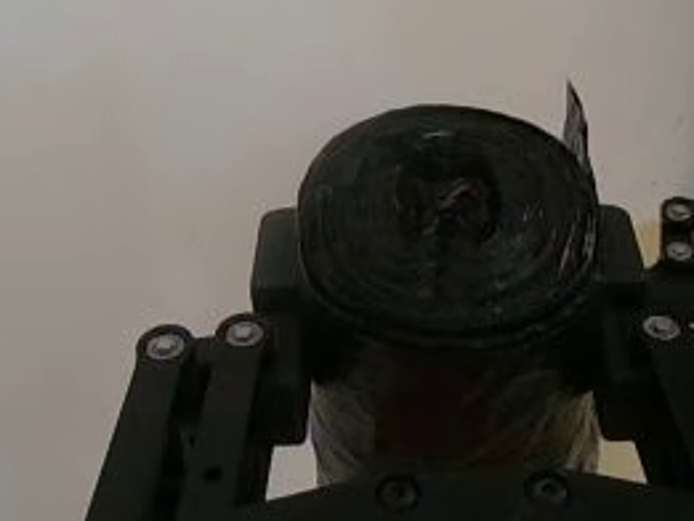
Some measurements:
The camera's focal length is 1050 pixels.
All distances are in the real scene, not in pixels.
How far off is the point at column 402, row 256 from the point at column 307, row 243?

0.6 in

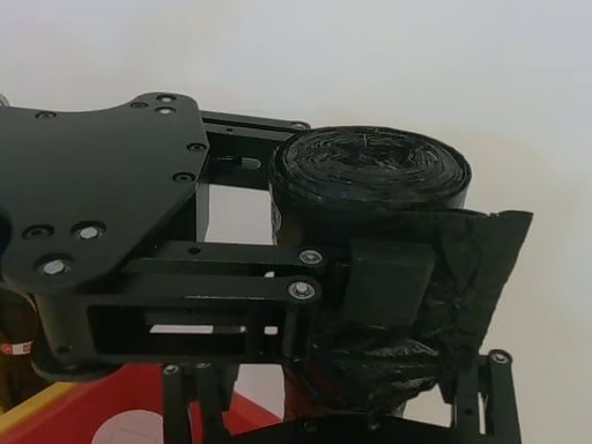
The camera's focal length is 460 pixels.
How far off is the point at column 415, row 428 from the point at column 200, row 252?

2.6 in

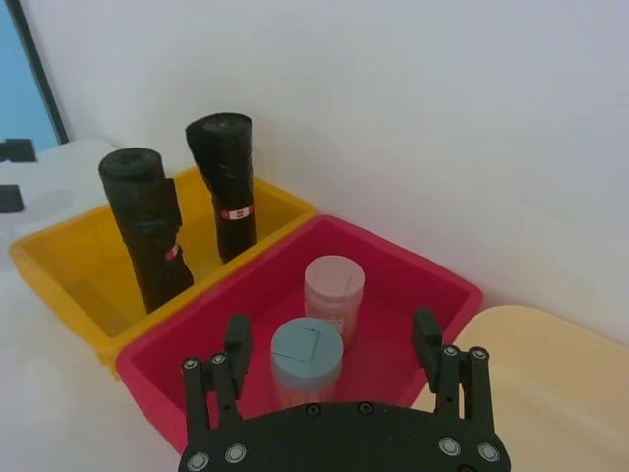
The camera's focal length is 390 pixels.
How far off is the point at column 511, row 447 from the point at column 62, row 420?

13.7 in

